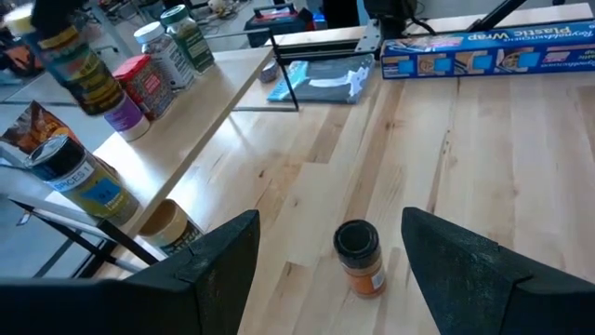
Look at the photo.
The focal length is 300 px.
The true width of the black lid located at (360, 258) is 4.3 centimetres.
